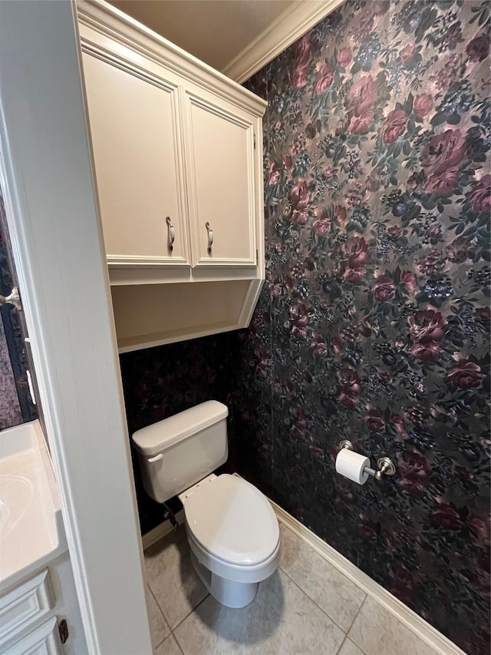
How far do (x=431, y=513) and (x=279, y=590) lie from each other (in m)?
0.84

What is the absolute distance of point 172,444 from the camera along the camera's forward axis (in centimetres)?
134

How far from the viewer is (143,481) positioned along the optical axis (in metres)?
1.39

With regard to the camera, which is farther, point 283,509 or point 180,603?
point 283,509

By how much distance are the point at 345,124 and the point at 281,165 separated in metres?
0.31

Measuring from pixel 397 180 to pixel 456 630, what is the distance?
1700mm

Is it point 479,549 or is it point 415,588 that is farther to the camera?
point 415,588

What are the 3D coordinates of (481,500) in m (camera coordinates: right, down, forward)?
(0.78, 0.57, 0.92)

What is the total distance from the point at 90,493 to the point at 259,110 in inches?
62.0

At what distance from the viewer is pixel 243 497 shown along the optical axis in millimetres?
1371

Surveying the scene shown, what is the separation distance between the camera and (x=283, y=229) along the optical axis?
132 centimetres

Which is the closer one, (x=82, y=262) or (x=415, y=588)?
(x=82, y=262)

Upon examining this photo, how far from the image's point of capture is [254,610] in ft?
4.18

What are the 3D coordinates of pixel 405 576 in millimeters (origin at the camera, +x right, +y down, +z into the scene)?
(679, 1055, 1174)

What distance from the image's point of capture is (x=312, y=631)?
1194mm

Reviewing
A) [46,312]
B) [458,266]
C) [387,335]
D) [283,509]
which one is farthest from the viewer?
[283,509]

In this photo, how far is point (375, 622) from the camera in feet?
4.00

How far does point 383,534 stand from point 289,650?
1.97ft

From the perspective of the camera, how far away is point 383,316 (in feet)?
3.47

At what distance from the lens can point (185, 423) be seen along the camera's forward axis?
143 cm

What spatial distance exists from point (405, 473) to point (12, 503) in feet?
4.55

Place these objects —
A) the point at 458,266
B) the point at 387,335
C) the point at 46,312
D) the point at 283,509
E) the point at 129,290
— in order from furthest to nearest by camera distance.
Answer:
the point at 283,509 > the point at 129,290 > the point at 387,335 > the point at 458,266 > the point at 46,312

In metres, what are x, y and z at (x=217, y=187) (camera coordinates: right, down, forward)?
(-0.12, -0.61, 1.21)
